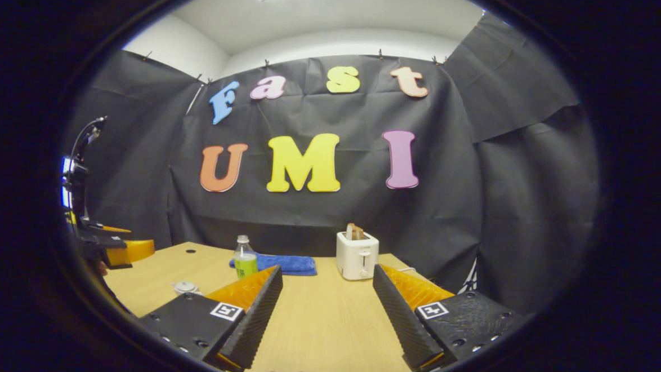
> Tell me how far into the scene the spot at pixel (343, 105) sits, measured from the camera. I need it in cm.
91.1
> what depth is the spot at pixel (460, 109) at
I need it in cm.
74.7
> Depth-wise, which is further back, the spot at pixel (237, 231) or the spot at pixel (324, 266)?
spot at pixel (237, 231)
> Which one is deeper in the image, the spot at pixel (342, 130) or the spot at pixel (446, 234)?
spot at pixel (342, 130)
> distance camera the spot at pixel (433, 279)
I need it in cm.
64.8
